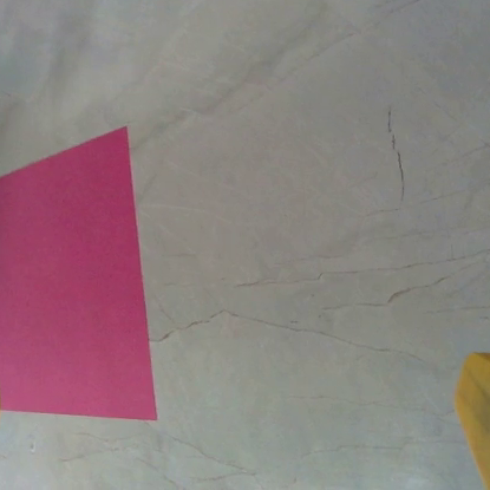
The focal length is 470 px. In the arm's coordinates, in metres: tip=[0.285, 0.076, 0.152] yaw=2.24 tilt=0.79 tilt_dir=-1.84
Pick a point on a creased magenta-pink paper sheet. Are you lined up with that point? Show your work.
Creased magenta-pink paper sheet: at (61, 292)
Spot straight below the gripper: (383, 322)
Gap right in the image: about -0.227 m
Gap up in the image: about 0.014 m
Image right, in the arm's axes = (cos(yaw), sin(yaw)) = (cos(2.24), sin(2.24)) = (-0.620, 0.784)
Image up, in the arm's axes = (-sin(yaw), cos(yaw)) = (-0.784, -0.620)
Move = gap right * image right + gap up * image up = -0.227 * (-0.620, 0.784) + 0.014 * (-0.784, -0.620) = (0.130, -0.187) m
Goal = tip + move = (0.285, 0.076) + (0.130, -0.187) = (0.415, -0.111) m
Length of the move = sqrt(0.130^2 + (-0.187)^2) = 0.228 m
Lined up (within 0.02 m)? 0.228 >= 0.02, so no
